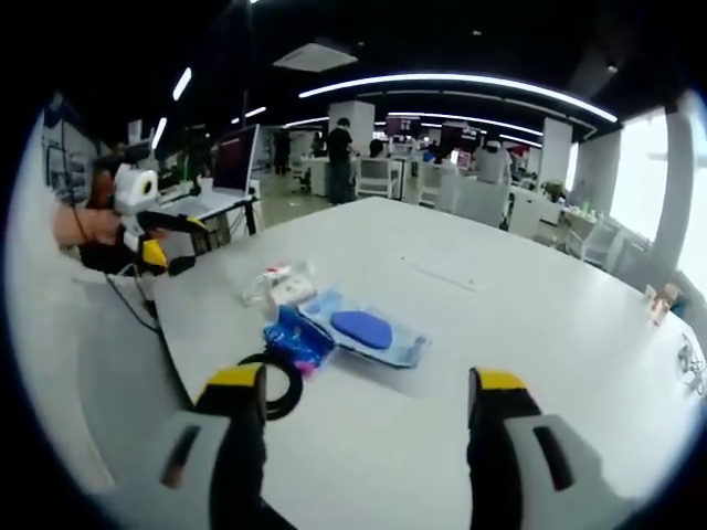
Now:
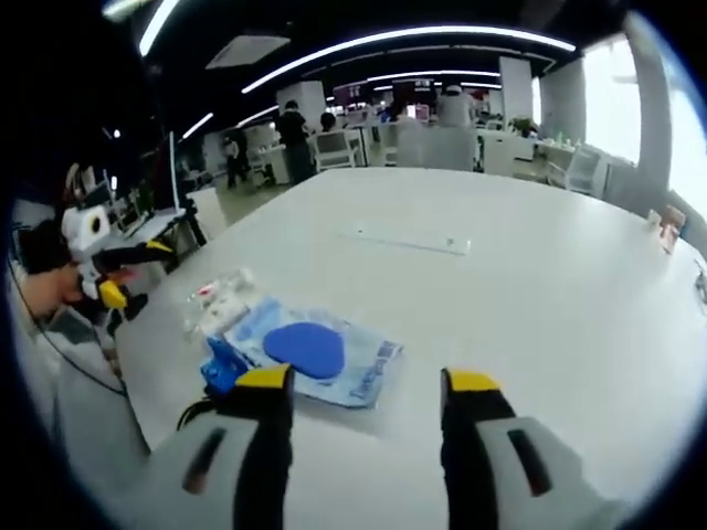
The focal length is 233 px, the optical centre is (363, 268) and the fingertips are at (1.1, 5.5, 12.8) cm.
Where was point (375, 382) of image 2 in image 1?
[415, 356]
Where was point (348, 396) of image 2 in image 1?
[396, 361]
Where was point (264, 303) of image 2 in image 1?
[329, 291]
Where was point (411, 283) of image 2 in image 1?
[441, 303]
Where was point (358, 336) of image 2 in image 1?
[402, 327]
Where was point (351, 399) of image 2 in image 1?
[398, 362]
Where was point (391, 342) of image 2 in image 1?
[425, 336]
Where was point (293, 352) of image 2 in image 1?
[354, 328]
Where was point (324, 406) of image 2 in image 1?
[375, 369]
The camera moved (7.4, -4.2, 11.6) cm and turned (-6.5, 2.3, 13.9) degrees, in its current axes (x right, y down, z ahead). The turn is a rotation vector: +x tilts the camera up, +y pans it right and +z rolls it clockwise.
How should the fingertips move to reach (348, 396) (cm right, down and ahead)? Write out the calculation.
Match in image 1: (396, 361)
Lens distortion: too large to triangulate
Estimated depth ≈ 19.1 cm
Right of the camera ≈ -1.4 cm
Down from the camera ≈ 11.9 cm
Offset = (right, down, depth) - fingertips = (-1.4, 11.9, 19.1) - (1.1, 5.5, 12.8) = (-2.5, 6.4, 6.3) cm
Between the fingers? no
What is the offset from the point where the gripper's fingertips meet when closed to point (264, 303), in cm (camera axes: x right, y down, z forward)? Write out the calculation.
Match in image 1: (329, 291)
Lens distortion: too large to triangulate
Estimated depth ≈ 32.0 cm
Right of the camera ≈ -14.6 cm
Down from the camera ≈ 5.2 cm
Offset = (right, down, depth) - fingertips = (-14.6, 5.2, 32.0) - (1.1, 5.5, 12.8) = (-15.7, -0.3, 19.2) cm
Between the fingers? no
